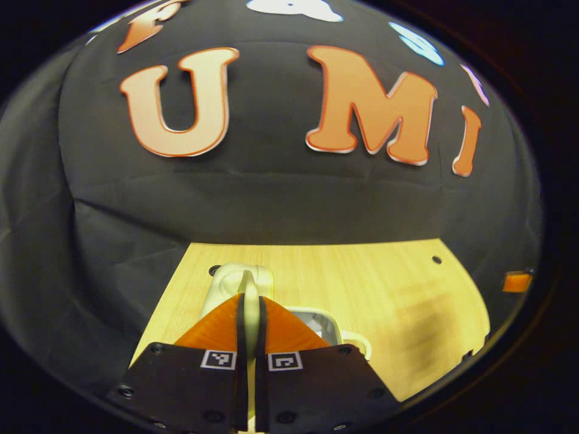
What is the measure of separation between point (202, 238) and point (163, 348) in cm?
66.4

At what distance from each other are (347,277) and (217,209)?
0.491m

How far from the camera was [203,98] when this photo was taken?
329mm

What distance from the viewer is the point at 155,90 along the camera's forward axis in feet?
0.951

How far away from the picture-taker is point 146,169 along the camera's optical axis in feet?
1.425

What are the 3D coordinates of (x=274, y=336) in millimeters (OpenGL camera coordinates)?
(-4, -72, -84)

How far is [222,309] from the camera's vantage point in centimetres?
11.0

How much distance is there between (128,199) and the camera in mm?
475

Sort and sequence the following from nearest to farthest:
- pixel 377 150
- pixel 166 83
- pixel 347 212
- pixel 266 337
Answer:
1. pixel 266 337
2. pixel 166 83
3. pixel 377 150
4. pixel 347 212

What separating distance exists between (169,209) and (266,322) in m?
0.586

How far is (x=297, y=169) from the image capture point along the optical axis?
1.596 feet

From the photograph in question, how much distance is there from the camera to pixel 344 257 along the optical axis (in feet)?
2.254

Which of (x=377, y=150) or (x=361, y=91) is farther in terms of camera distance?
(x=377, y=150)

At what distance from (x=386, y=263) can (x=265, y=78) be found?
29.76 inches

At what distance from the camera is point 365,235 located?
2.259 feet

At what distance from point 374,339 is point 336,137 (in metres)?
0.590

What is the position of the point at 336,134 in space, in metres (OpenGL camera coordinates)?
(0.124, 0.227, -0.429)

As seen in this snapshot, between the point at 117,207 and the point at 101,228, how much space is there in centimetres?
13.9

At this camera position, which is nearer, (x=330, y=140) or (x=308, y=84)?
(x=308, y=84)

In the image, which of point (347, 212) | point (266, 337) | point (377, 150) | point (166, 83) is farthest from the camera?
point (347, 212)

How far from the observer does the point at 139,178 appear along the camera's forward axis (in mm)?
445

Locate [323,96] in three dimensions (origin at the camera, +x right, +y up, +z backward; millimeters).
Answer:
(94, 309, -359)
